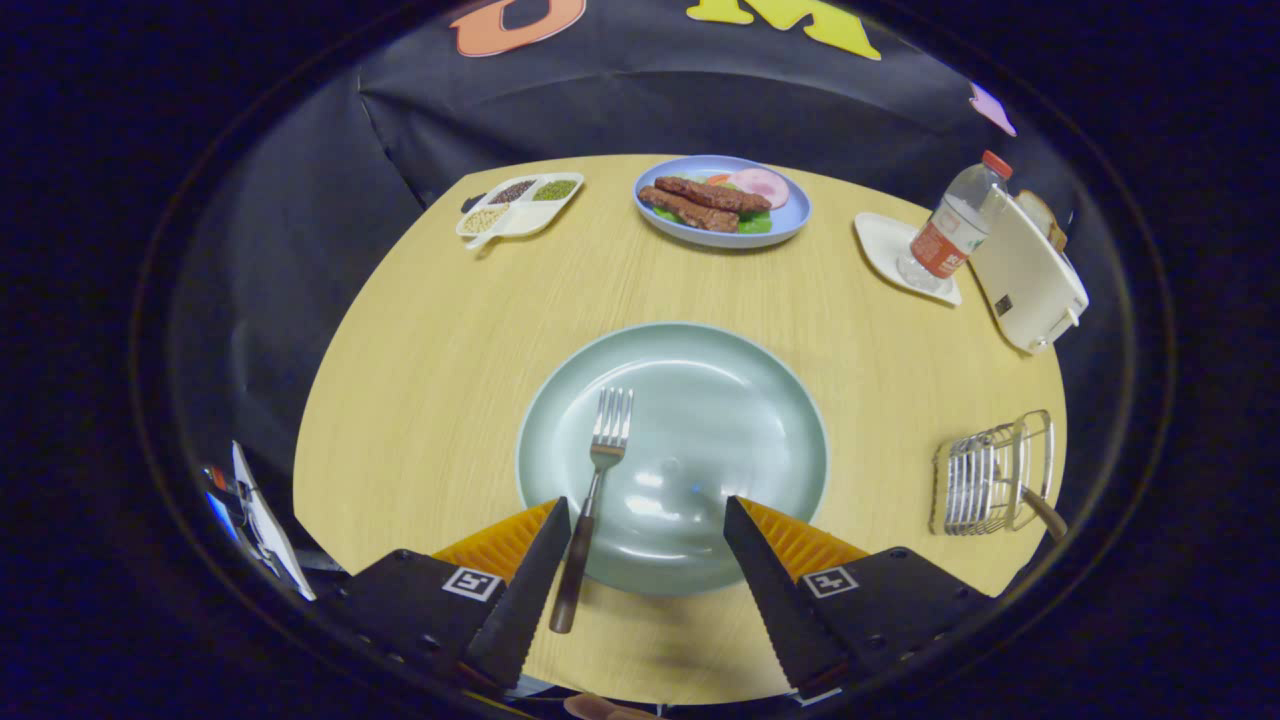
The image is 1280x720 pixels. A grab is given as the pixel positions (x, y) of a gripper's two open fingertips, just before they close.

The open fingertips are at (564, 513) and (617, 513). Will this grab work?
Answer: Yes

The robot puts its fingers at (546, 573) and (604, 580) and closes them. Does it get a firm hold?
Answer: No

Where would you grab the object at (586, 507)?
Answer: [[567, 502], [614, 505]]

